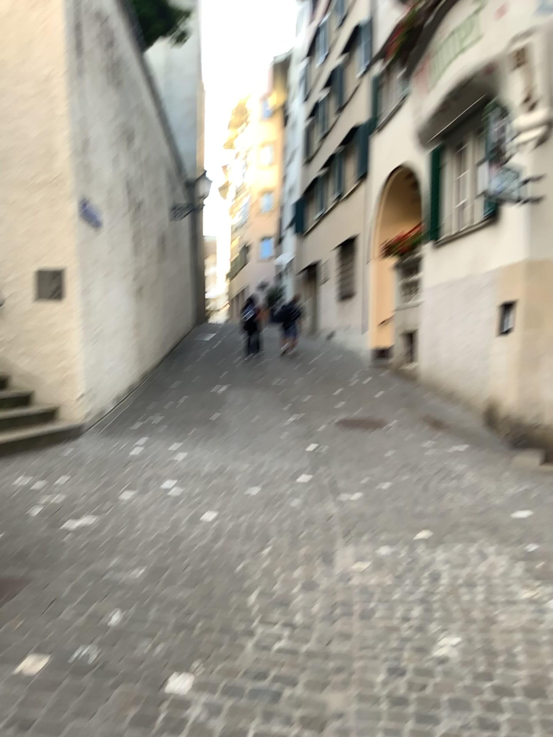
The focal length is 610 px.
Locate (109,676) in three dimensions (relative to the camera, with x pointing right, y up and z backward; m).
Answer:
(-0.62, -1.19, -2.30)

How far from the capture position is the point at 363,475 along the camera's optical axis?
16.2 ft

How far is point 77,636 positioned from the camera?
257cm

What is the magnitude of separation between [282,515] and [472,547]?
1.25 m

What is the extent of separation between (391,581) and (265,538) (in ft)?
2.84

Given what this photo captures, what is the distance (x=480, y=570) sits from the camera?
3439 mm

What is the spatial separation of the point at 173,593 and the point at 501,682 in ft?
5.04

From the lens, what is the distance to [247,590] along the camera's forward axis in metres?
3.14

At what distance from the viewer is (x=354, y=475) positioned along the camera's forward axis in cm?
493

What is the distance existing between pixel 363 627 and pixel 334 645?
0.73ft

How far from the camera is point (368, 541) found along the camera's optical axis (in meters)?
3.84

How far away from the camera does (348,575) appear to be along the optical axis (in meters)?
3.37

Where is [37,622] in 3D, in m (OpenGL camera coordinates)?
(-1.04, -1.15, -2.68)

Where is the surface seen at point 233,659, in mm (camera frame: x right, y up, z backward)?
(-170, -1211, -2477)

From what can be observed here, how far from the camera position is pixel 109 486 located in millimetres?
4902

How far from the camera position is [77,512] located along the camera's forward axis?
421cm
